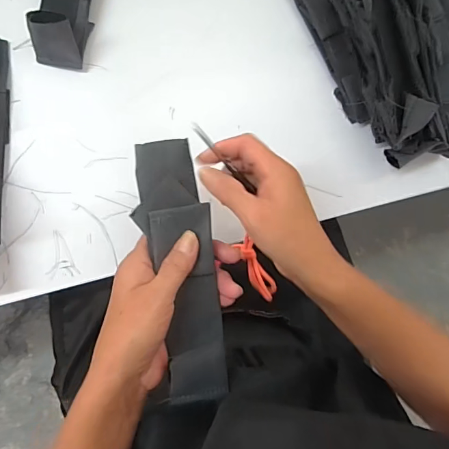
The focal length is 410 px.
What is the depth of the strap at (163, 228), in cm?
30.2
